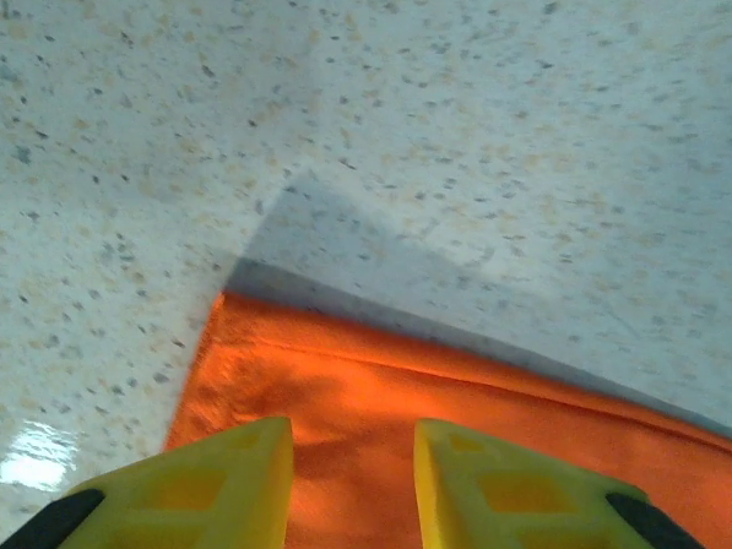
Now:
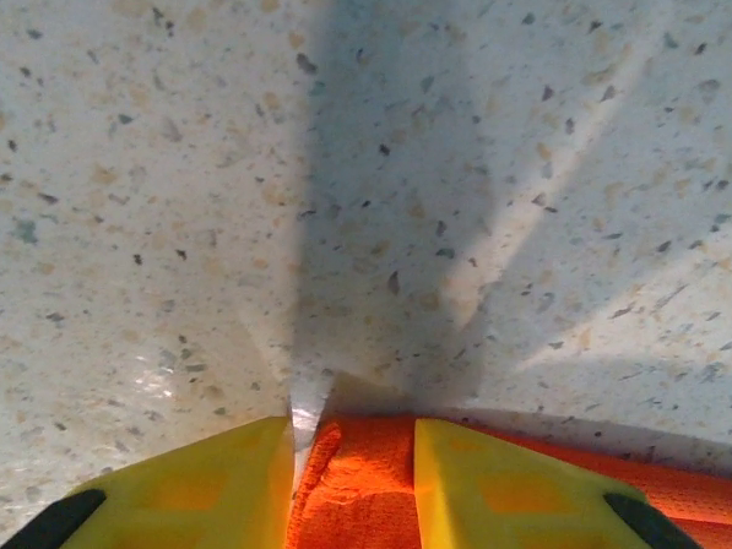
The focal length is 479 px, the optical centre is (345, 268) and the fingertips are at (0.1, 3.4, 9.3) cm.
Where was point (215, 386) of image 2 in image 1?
[139, 273]
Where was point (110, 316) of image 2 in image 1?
[72, 217]
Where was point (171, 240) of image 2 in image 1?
[118, 168]
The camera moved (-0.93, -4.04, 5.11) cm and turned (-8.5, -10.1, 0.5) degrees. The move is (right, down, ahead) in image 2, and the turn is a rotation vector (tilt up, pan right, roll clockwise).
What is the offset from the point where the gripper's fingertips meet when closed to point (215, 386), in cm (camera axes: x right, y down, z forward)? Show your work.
In image 1: (139, 273)
Lens distortion: small
Corrected for the turn = (139, 273) rotated by (8.5, 10.1, -0.5) degrees = (231, 204)
Parallax in y = 204 - 386 = -182 px
Pixels from centre = 204 - 268 = -64 px
Depth = (focal length × move down - pixels from centre × move ahead) / parallax = (479 × (-4.04) - (-64) × 5.11) / (-182) = (-1935.16 - (-327.04)) / (-182) = -1608.12 / (-182) = 8.8 cm
Right of the camera = (x - centre x) × depth / focal length = (215 - 345) × 8.8 / 479 = -2.4 cm
Down from the camera = (y - centre y) × depth / focal length = (386 - 268) × 8.8 / 479 = 2.2 cm
Offset = (right, down, depth) - fingertips = (-2.4, 2.2, 8.8) - (0.1, 3.4, 9.3) = (-2.5, -1.2, -0.5) cm
If I closed now, would that point be between the fingertips? maybe
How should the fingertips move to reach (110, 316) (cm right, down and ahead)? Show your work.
In image 1: (72, 217)
Lens distortion: small
Corrected for the turn = (72, 217) rotated by (8.5, 10.1, -0.5) degrees = (169, 152)
Parallax in y = 152 - 316 = -164 px
Pixels from centre = 152 - 268 = -116 px
Depth = (focal length × move down - pixels from centre × move ahead) / parallax = (479 × (-4.04) - (-116) × 5.11) / (-164) = (-1935.16 - (-592.76)) / (-164) = -1342.4 / (-164) = 8.2 cm
Right of the camera = (x - centre x) × depth / focal length = (110 - 345) × 8.2 / 479 = -4.0 cm
Down from the camera = (y - centre y) × depth / focal length = (316 - 268) × 8.2 / 479 = 0.8 cm
Offset = (right, down, depth) - fingertips = (-4.0, 0.8, 8.2) - (0.1, 3.4, 9.3) = (-4.1, -2.6, -1.1) cm
If I closed now, would that point be between the fingertips? no
